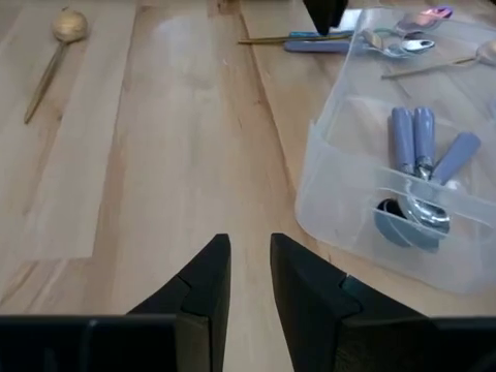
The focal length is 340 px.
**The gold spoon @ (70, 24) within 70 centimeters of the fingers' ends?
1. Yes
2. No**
1.

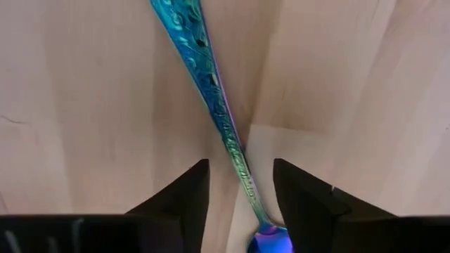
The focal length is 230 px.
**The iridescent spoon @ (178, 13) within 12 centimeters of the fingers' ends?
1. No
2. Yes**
2.

